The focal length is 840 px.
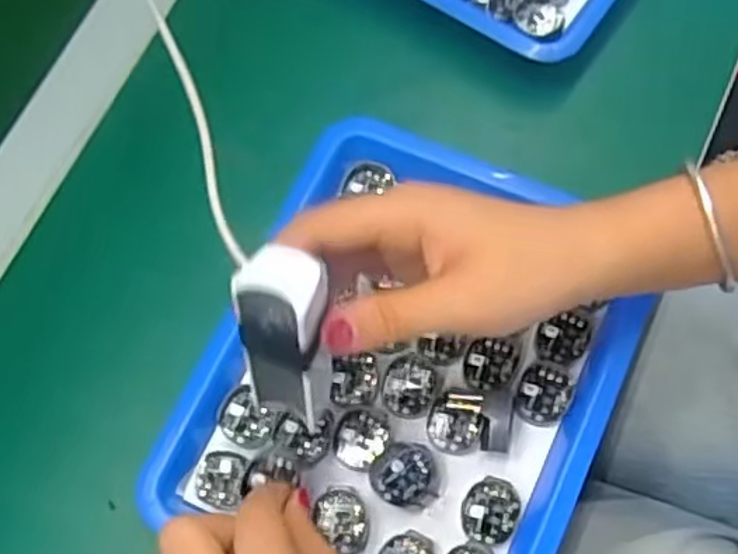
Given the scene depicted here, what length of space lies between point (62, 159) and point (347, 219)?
21.7 cm

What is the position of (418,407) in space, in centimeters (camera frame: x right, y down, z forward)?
(2.3, 6.0, 38.3)

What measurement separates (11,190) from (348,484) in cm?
23.5

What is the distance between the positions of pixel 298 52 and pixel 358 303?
0.662ft

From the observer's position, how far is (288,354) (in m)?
0.292

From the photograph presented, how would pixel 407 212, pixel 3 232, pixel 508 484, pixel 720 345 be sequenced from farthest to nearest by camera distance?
pixel 720 345 > pixel 3 232 > pixel 508 484 > pixel 407 212

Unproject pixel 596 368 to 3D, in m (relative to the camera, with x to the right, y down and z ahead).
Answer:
(0.105, 0.042, 0.386)

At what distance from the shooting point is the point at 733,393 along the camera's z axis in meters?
0.490

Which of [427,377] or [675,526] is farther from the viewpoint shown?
[675,526]

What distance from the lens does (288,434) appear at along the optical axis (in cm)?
37.7

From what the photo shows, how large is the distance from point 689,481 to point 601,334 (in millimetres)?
185

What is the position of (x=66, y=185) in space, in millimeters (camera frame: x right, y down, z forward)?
(-160, -48, 450)

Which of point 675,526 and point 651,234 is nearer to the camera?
point 651,234

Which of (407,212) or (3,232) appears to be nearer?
(407,212)

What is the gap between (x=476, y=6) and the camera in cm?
44.7

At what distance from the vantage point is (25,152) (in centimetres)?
44.8

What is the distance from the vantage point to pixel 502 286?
30.5 cm

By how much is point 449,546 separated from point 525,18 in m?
0.275

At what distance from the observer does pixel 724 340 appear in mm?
504

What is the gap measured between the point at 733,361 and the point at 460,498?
0.222m

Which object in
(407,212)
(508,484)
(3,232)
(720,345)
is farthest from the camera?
(720,345)

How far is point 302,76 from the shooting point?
0.457 m

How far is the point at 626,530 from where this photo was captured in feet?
1.647
